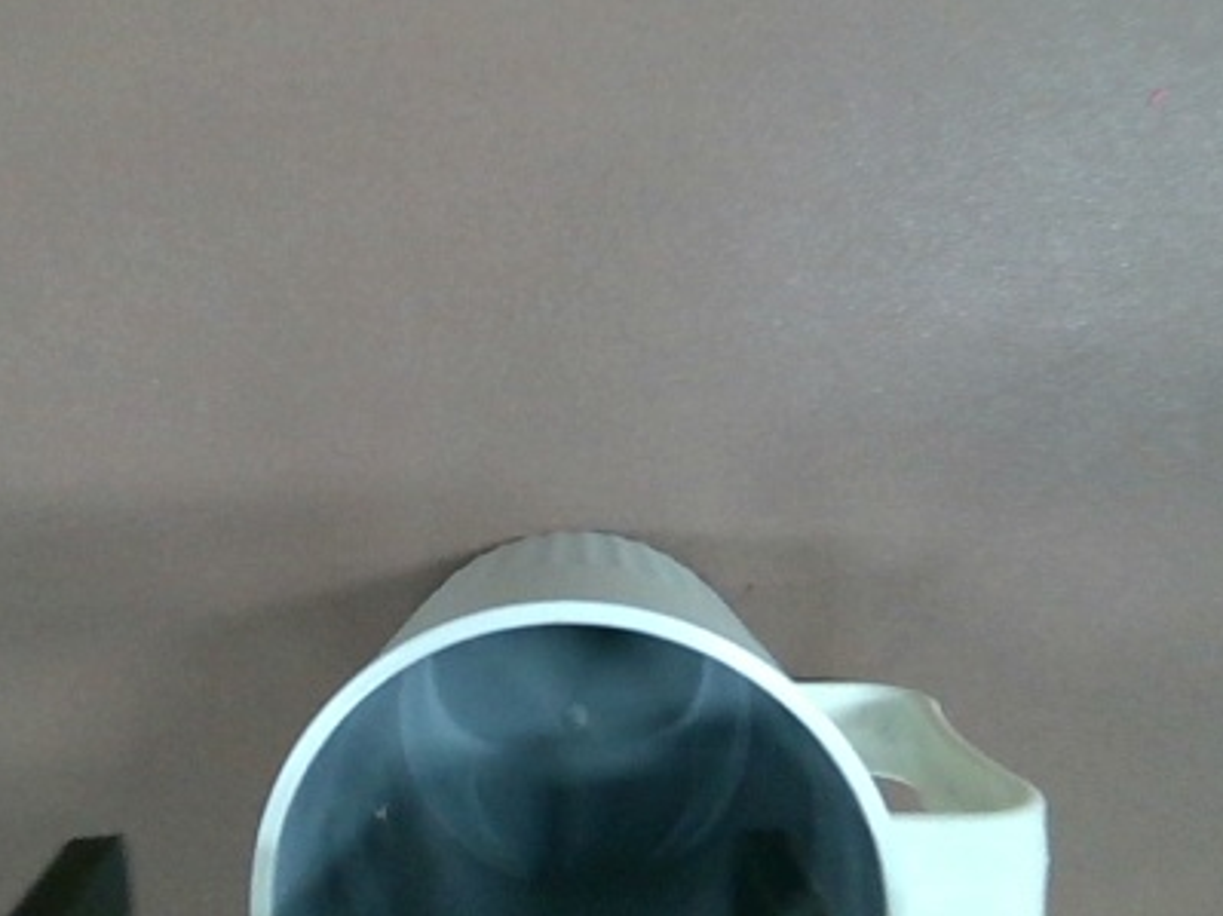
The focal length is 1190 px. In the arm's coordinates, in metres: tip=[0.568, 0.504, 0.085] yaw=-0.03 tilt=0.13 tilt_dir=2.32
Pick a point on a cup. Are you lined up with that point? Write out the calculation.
Cup: at (491, 893)
Where the gripper would land: (486, 724)
Offset right in the picture ≈ 0.004 m
Offset up in the picture ≈ -0.026 m
Picture right, in the arm's axes = (cos(yaw), sin(yaw)) = (cos(-0.03), sin(-0.03)) = (1.000, -0.030)
Picture up, in the arm's axes = (-sin(yaw), cos(yaw)) = (0.030, 1.000)
Move = offset right · picture right + offset up · picture up = 0.004 · (1.000, -0.030) + (-0.026) · (0.030, 1.000) = (0.003, -0.026) m
Goal = tip + move = (0.568, 0.504) + (0.003, -0.026) = (0.571, 0.478) m
Length of the move = √(0.003² + (-0.026)²) = 0.026 m
Lined up (within 0.02 m)? 0.026 ≥ 0.02, so no
